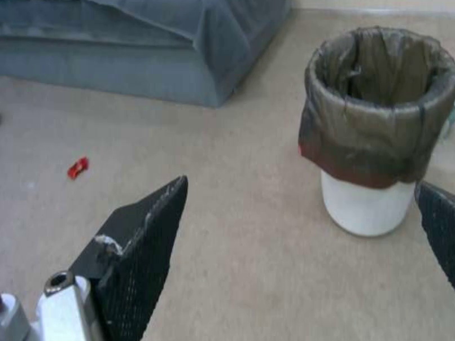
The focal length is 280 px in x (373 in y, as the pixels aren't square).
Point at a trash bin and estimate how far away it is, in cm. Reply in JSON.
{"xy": [384, 86], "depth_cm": 60.8}
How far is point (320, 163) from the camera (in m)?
0.512
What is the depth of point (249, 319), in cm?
52.5
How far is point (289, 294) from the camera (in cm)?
54.5
